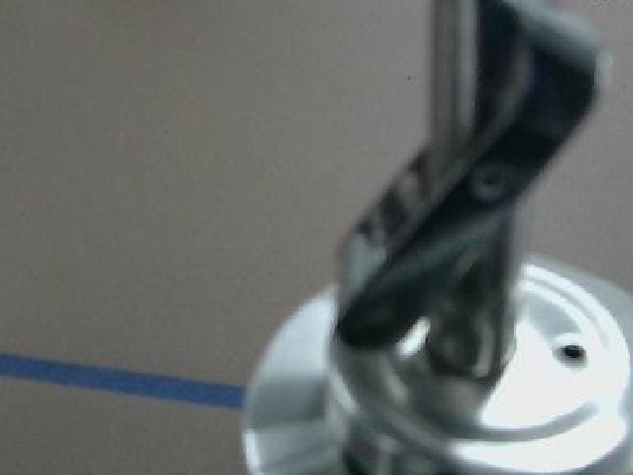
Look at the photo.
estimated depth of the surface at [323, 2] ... 540 mm
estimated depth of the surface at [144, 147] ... 406 mm
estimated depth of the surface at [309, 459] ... 180 mm
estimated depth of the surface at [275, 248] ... 349 mm
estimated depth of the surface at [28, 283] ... 333 mm
